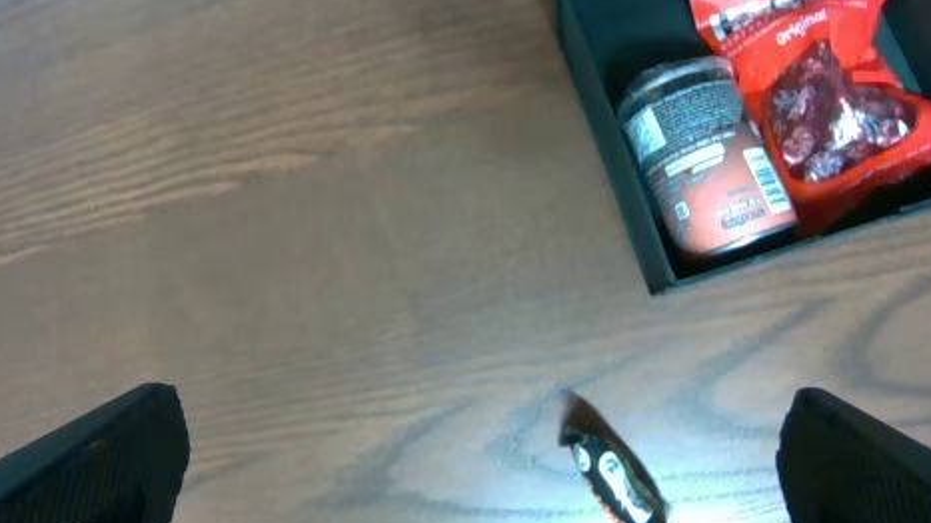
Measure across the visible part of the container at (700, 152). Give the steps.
True size: about 10.6 cm
Edges: (662, 65), (741, 246)
Apparent size = sqrt((741 - 662)^2 + (246 - 65)^2) = 197 px
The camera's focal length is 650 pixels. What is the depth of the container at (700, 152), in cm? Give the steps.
Distance = focal length * true size / apparent size = 650 * 10.6 / 197 = 35.0 cm
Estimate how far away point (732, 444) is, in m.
0.377
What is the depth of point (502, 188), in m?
0.428
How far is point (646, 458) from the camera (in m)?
0.383
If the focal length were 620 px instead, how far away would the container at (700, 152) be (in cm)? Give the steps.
Distance = focal length * true size / apparent size = 620 * 10.6 / 197 = 33.4 cm
